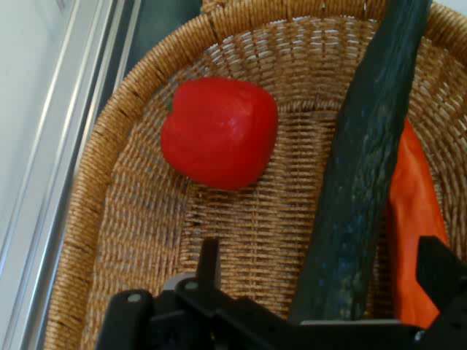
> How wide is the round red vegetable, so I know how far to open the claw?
69 mm.
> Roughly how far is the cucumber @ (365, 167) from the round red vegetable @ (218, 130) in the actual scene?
85 mm.
